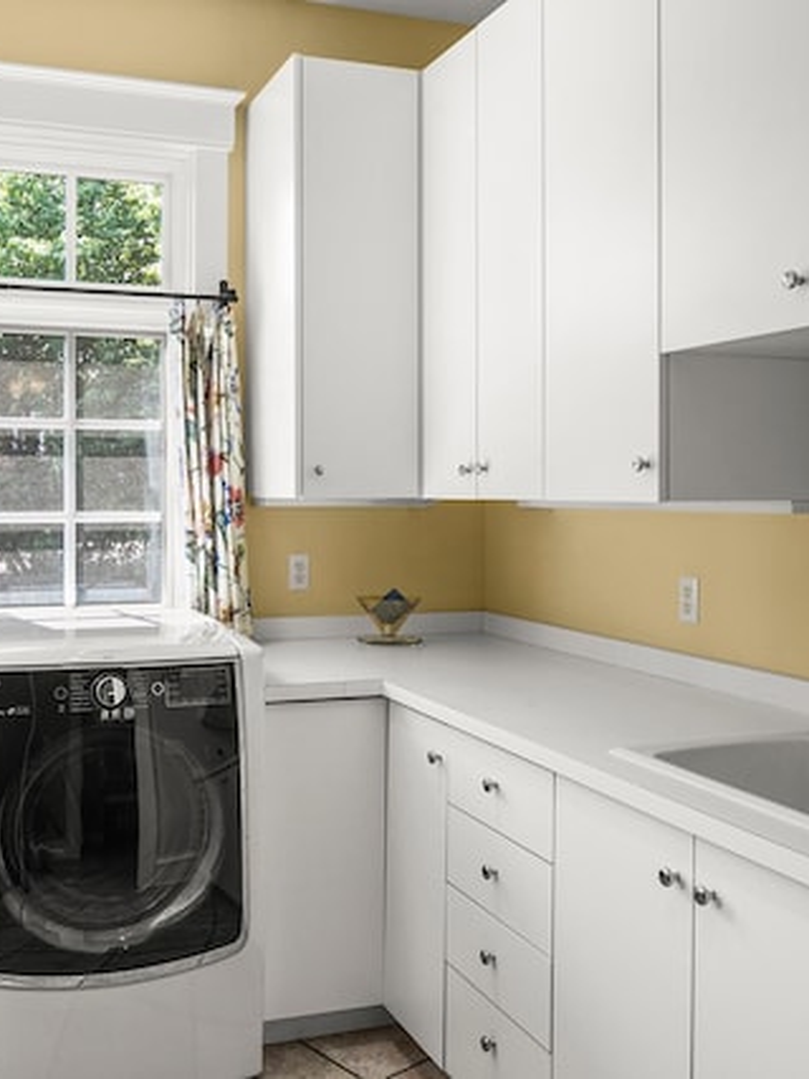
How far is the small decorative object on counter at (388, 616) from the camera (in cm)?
328.3
